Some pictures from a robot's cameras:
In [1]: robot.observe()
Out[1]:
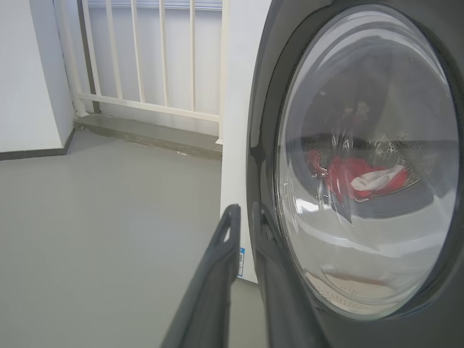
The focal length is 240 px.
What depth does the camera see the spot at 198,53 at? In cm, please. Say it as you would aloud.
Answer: one hundred nine centimetres
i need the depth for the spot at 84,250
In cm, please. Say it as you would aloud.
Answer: seventy centimetres
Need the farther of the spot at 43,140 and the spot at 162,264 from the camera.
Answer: the spot at 43,140
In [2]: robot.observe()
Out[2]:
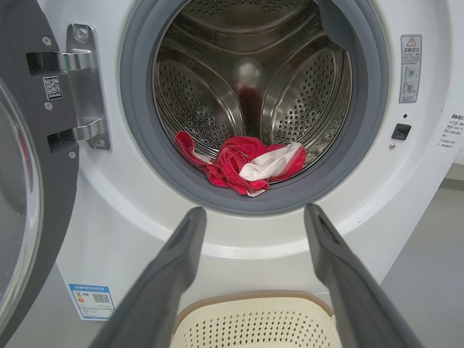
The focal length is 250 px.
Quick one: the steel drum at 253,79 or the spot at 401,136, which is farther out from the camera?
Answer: the steel drum at 253,79
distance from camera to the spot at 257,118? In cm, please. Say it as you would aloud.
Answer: sixty centimetres
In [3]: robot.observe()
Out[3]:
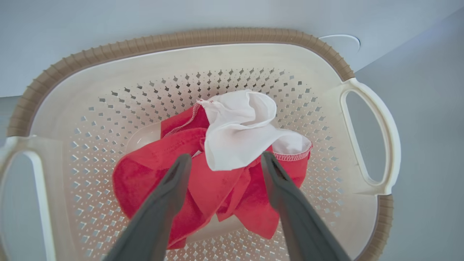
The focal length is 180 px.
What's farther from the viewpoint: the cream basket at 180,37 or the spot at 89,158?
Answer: the spot at 89,158
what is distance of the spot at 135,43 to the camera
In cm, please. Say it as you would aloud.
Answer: fourteen centimetres
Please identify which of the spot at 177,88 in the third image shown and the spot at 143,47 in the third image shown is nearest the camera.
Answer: the spot at 143,47 in the third image shown
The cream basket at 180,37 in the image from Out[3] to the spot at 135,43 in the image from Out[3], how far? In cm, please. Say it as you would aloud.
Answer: four centimetres
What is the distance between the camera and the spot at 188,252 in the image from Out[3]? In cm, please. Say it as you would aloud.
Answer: twenty-one centimetres
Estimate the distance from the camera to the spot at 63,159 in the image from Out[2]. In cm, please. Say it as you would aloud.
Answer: twenty-six centimetres
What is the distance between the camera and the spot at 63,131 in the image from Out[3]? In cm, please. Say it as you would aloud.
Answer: fifteen centimetres
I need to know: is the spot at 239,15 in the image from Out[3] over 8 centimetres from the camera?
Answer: yes
